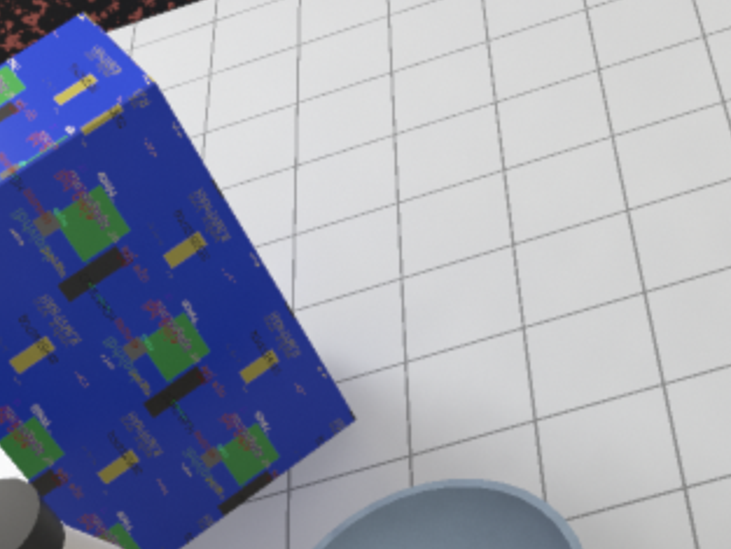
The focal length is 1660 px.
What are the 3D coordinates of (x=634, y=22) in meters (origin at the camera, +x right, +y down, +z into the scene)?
(0.111, -0.104, 0.680)

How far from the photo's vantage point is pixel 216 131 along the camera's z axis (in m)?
0.739

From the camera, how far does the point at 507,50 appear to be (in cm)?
70.0

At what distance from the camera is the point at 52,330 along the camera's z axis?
0.502 metres

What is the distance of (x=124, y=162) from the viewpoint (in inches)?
19.20

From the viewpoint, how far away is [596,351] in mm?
558

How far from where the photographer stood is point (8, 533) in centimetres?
41.2

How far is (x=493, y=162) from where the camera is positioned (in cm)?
65.0

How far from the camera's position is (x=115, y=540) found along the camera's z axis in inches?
21.70

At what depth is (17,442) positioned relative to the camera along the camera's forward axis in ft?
1.690

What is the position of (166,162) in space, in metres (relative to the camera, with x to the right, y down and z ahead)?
(-0.058, -0.033, 0.494)
